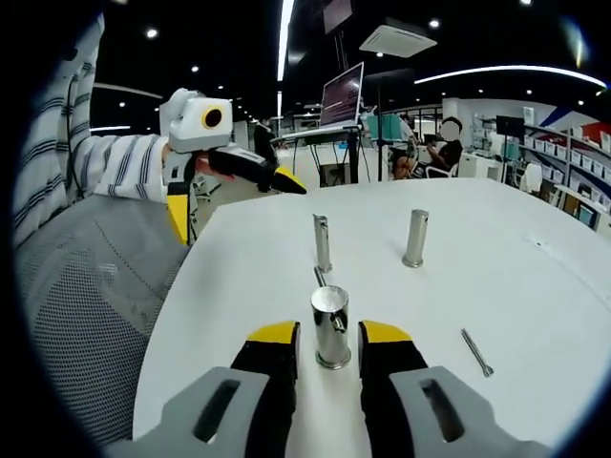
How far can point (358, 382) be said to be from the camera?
106 millimetres

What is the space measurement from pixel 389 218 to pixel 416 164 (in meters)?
1.909

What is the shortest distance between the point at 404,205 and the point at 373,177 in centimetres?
179.7

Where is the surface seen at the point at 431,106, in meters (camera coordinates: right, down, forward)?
(3.395, -3.802, 4.451)

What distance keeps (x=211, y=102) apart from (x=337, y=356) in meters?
0.268

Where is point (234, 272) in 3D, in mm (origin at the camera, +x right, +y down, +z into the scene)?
(-104, 48, 232)

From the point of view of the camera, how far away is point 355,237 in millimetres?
290

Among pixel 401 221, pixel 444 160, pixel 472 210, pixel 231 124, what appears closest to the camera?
pixel 231 124

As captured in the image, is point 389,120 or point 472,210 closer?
point 472,210

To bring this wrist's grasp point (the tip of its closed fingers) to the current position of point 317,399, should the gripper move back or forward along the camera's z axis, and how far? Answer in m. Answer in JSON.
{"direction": "back", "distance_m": 0.029}

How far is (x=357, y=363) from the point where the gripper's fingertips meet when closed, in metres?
0.038

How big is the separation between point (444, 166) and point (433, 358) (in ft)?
7.338

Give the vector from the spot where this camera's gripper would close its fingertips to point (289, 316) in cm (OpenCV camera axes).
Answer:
(-2.9, 1.1, 4.1)

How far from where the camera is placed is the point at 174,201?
0.137m

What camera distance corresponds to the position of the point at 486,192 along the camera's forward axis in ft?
1.615

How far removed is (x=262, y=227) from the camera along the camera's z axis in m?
0.350

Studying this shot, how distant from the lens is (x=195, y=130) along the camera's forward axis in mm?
169

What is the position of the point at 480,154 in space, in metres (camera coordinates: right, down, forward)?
(3.317, -1.624, 2.896)

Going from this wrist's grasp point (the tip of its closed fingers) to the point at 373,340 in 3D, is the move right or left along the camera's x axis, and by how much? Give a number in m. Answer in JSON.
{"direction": "right", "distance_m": 0.022}

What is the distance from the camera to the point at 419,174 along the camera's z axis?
186.9cm

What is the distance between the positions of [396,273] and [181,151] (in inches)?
10.81

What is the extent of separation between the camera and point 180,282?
0.212m

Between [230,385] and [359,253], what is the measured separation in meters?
0.219

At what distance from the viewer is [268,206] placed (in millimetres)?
456

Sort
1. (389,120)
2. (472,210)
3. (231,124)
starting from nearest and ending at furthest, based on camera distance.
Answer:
(231,124), (472,210), (389,120)

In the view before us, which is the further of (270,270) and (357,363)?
(270,270)

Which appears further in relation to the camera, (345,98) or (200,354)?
(345,98)
